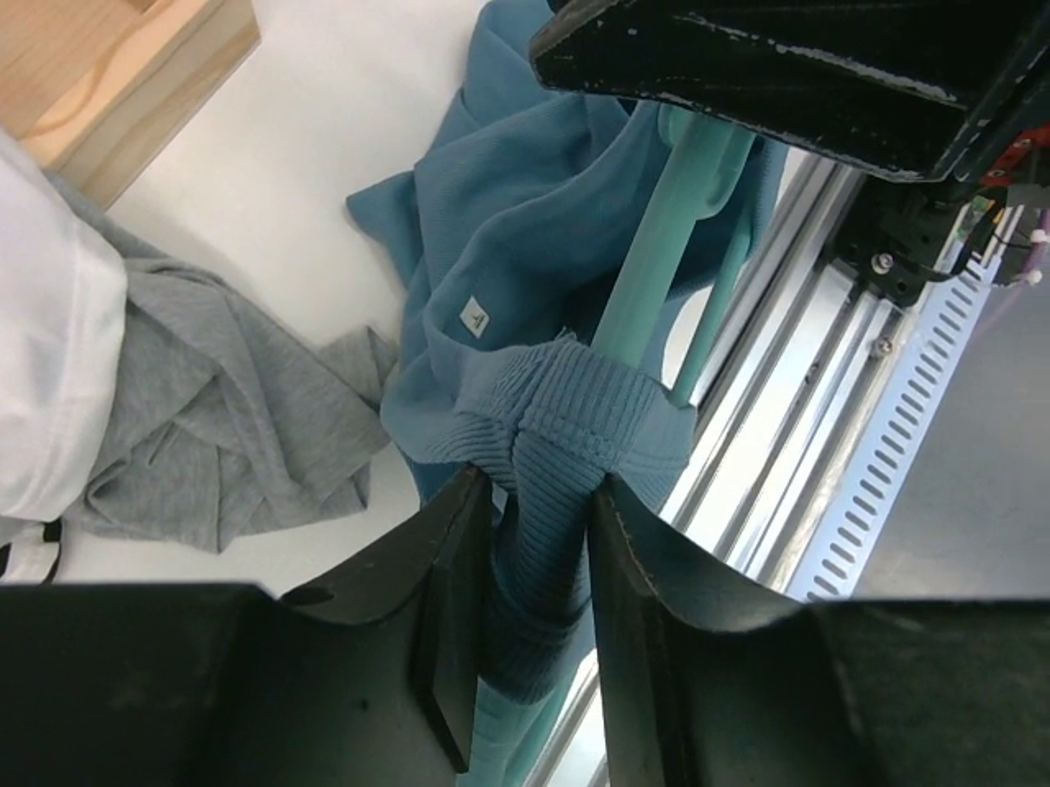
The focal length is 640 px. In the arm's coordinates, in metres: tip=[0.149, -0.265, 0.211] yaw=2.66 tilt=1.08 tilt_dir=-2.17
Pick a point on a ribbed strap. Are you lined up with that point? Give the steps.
Ribbed strap: at (566, 418)
Going straight down, the gripper lands at: (537, 476)
Offset right in the picture ≈ 0.000 m
Offset up in the picture ≈ 0.009 m
Picture right, in the arm's axes = (cos(yaw), sin(yaw)) = (cos(2.66), sin(2.66)) = (-0.886, 0.463)
Picture up, in the arm's axes = (-sin(yaw), cos(yaw)) = (-0.463, -0.886)
Move = offset right × picture right + offset up × picture up = 0.000 × (-0.886, 0.463) + 0.009 × (-0.463, -0.886) = (-0.004, -0.008) m
New position = tip + move = (0.149, -0.265) + (-0.004, -0.008) = (0.145, -0.273) m
Length of the move = √((-0.004)² + (-0.008)²) = 0.009 m
Lined up (within 0.02 m)? 0.009 < 0.02, so yes
